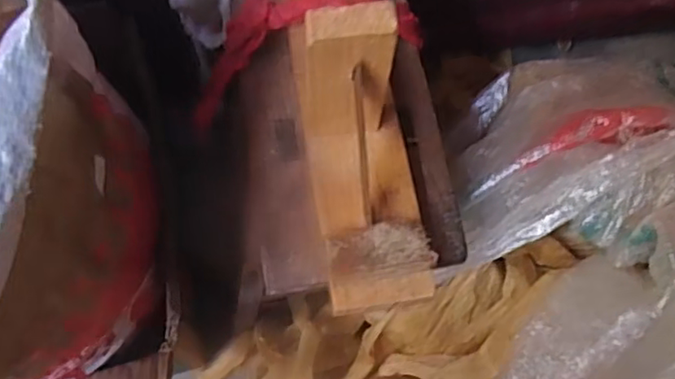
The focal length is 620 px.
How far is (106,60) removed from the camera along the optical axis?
1.577 feet

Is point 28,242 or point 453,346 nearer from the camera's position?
point 28,242

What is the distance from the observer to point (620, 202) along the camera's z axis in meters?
0.462

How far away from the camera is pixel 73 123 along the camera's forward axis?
30.4 cm

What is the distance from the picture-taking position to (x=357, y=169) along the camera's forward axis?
0.371 m

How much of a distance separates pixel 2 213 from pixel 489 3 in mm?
681

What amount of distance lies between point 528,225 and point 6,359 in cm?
31.9

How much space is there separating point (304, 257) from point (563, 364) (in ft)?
0.667

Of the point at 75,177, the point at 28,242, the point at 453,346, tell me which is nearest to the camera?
the point at 28,242

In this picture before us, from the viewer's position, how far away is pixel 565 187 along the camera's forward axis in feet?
1.348

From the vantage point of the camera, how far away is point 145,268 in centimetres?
42.8

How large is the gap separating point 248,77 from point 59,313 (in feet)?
0.629

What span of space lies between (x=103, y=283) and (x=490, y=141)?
0.282 meters

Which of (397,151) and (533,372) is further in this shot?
(533,372)

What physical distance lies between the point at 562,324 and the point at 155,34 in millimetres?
429

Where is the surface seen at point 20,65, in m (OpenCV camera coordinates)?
(-0.119, -0.046, 0.229)

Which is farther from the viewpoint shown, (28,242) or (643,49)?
(643,49)

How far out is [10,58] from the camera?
0.747 ft

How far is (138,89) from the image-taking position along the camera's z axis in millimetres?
497

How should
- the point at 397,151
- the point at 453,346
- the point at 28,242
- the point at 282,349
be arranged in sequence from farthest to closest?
the point at 282,349, the point at 453,346, the point at 397,151, the point at 28,242

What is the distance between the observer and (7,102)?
0.224 metres

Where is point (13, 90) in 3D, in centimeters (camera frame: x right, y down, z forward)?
(-12.0, -3.7, 22.6)

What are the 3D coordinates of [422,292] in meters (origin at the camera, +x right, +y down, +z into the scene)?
(0.047, 0.058, 0.348)
